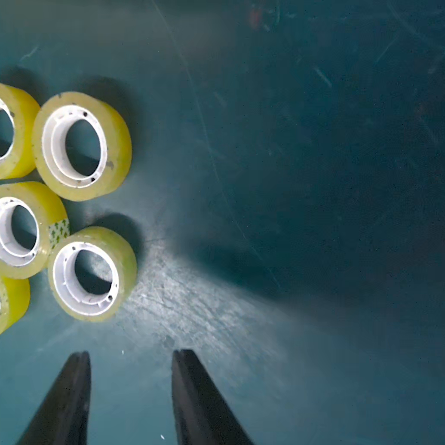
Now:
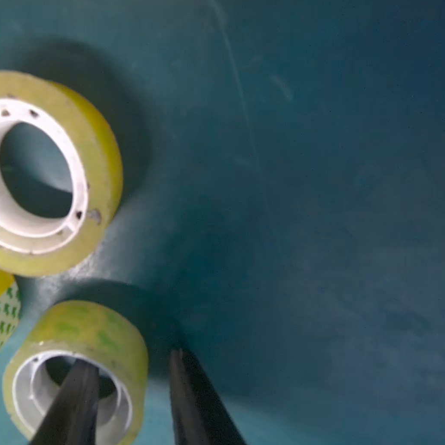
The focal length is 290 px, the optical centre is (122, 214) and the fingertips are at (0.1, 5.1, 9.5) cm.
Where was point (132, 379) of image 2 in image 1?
[122, 270]
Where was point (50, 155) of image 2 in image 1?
[91, 138]
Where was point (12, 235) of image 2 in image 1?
[68, 178]
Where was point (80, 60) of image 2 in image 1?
[110, 87]
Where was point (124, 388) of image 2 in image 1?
[117, 275]
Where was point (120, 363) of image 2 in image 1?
[117, 256]
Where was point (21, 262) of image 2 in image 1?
[71, 192]
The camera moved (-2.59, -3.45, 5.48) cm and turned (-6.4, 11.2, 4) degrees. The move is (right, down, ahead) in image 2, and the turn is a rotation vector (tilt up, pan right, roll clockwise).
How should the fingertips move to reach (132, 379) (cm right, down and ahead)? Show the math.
Match in image 1: (122, 270)
Lens distortion: small
Without the rotation = (122, 270) rotated by (6.4, -11.2, -4) degrees = (68, 239)
Disparity in y = 239 − 379 = -140 px
Pixels from centre = 239 − 214 = 25 px
Depth = (focal length × move down − pixels from centre × move ahead) ÷ disparity = (290 × (-3.45) − 25 × 5.48) ÷ (-140) = (-1000.5 − 137) ÷ (-140) = -1137.5 ÷ (-140) = 8.1 cm
Right of the camera ≈ 0.3 cm
Down from the camera ≈ 4.3 cm
Offset = (right, down, depth) − fingertips = (0.3, 4.3, 8.1) − (0.1, 5.1, 9.5) = (0.2, -0.8, -1.4) cm
Would closing now pinch that exact spot? maybe
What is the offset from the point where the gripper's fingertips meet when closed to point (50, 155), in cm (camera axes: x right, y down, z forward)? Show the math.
Match in image 1: (91, 138)
Lens distortion: small, but non-square pixels can throw off triangulation
Depth ≈ 8.6 cm
Right of the camera ≈ -2.1 cm
Down from the camera ≈ -1.6 cm
Offset = (right, down, depth) − fingertips = (-2.1, -1.6, 8.6) − (0.1, 5.1, 9.5) = (-2.2, -6.7, -0.9) cm
Would closing now pinch that exact spot? no
